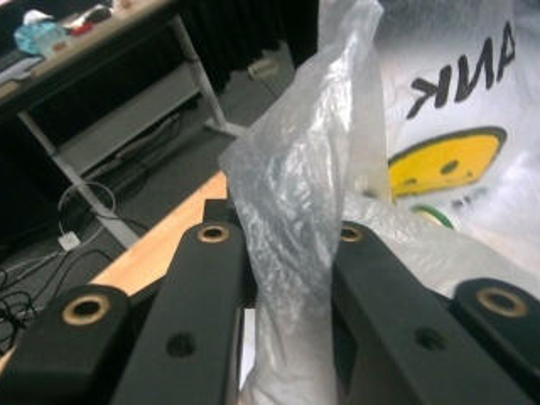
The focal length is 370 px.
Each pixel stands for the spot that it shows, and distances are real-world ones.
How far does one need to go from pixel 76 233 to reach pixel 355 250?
1.752 meters

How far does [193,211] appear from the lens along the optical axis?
452mm

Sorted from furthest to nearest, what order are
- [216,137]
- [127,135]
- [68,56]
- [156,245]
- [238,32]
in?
[238,32]
[216,137]
[127,135]
[68,56]
[156,245]

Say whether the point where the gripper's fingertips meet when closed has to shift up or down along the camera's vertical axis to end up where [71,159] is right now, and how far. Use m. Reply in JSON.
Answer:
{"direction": "up", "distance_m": 0.176}

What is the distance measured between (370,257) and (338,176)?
0.018 meters

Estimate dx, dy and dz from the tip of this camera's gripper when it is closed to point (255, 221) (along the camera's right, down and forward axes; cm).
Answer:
(0.1, 0.9, -2.4)

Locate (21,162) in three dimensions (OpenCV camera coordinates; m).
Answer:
(-0.982, -0.156, 1.360)

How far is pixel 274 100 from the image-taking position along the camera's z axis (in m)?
1.974

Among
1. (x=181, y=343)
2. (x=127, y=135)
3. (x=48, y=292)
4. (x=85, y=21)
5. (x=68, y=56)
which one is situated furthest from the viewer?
(x=127, y=135)

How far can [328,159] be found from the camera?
8.2 cm

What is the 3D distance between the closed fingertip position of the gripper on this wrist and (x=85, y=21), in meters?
1.307

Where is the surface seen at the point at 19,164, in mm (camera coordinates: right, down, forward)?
(-988, -150, 1360)

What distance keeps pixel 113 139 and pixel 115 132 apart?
0.031 metres

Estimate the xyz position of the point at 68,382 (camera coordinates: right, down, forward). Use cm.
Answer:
(-2.7, 2.4, 4.6)

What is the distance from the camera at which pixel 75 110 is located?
4.714 ft

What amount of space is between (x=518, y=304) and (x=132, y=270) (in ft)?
1.319

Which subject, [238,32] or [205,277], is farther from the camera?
[238,32]

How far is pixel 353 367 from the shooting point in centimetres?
7.0

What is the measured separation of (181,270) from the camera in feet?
0.223

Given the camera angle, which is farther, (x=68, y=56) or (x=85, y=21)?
(x=85, y=21)

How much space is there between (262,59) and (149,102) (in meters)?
0.988

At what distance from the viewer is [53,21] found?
3.397 ft

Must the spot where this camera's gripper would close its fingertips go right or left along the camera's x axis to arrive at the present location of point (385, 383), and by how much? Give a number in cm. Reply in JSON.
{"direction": "right", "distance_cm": 2.1}

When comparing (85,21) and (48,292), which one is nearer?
(85,21)

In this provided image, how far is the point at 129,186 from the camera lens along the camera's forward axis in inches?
70.57

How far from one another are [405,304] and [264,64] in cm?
242.5

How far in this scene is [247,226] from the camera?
0.278ft
